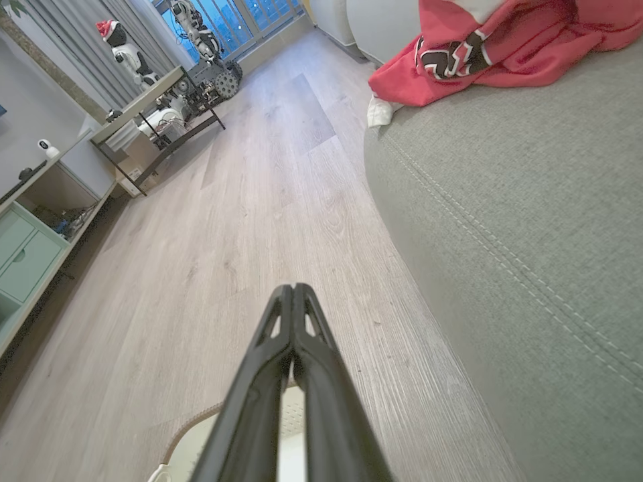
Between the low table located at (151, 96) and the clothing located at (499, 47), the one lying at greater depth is the low table.
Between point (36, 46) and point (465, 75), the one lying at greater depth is point (36, 46).
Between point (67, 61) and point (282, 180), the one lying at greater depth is point (67, 61).
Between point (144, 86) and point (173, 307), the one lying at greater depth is point (144, 86).
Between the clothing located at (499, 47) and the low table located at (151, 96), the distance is 219 centimeters.
